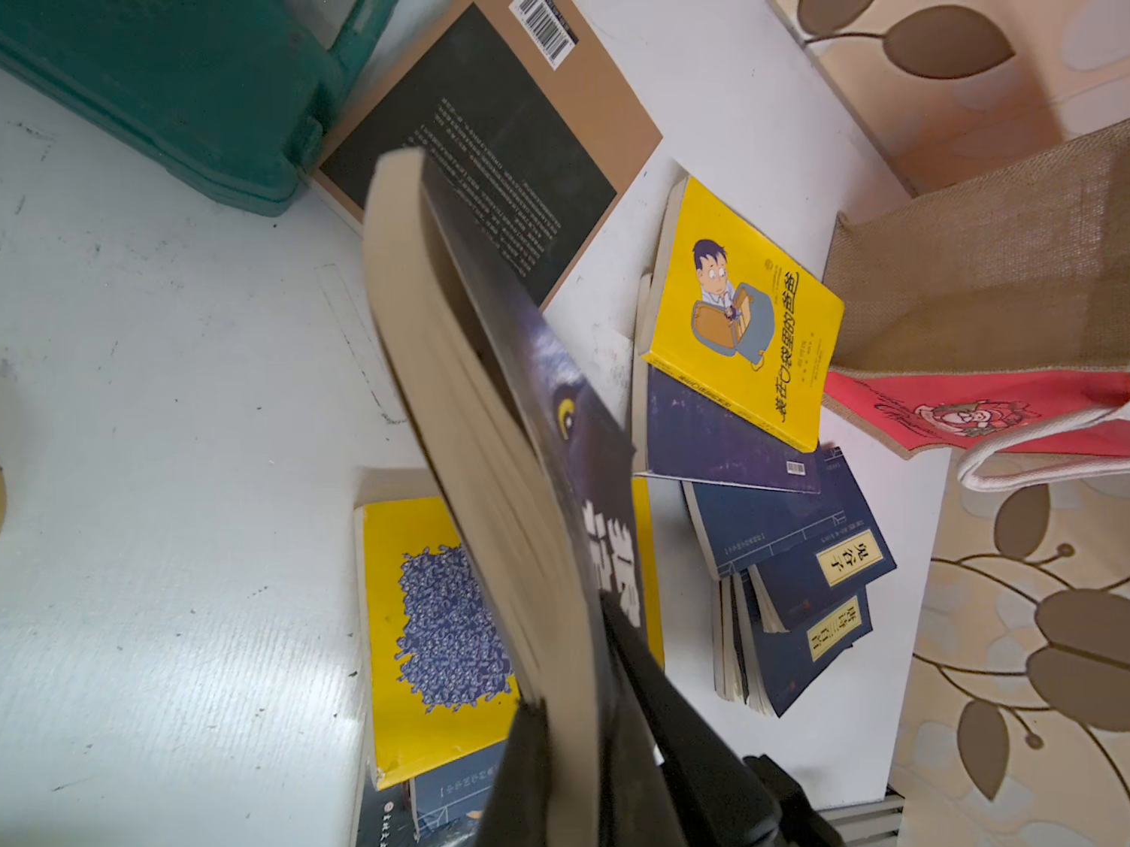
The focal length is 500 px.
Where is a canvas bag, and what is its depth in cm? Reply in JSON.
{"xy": [1010, 346], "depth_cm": 40.0}
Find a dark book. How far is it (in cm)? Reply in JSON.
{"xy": [789, 659], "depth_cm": 46.9}
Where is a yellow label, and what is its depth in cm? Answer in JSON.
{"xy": [849, 555], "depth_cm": 49.9}
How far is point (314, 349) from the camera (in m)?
0.277
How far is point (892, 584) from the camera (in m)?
0.651
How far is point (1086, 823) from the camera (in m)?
0.576
